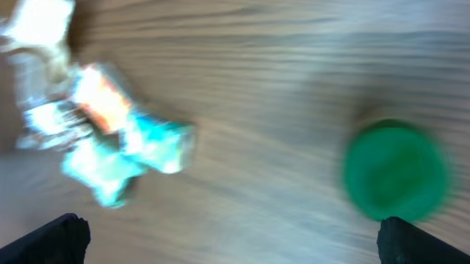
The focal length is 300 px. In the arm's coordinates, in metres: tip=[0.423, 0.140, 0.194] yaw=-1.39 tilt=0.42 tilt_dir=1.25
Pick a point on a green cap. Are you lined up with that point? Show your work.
Green cap: pixel (398, 179)
Going straight down, the gripper lands at: (317, 114)
Error right in the image ≈ 0.061 m
Error up in the image ≈ -0.020 m
Image right, in the arm's axes = (cos(yaw), sin(yaw)) = (cos(-1.39), sin(-1.39)) = (0.180, -0.984)
Image up, in the arm's axes = (-sin(yaw), cos(yaw)) = (0.984, 0.180)
Move = error right × image right + error up × image up = 0.061 × (0.180, -0.984) + (-0.020) × (0.984, 0.180) = (-0.009, -0.064) m
Target = tip + move = (0.423, 0.140) + (-0.009, -0.064) = (0.414, 0.076) m
Length of the move = √((-0.009)² + (-0.064)²) = 0.065 m
Lined up (within 0.02 m)? 0.065 ≥ 0.02, so no
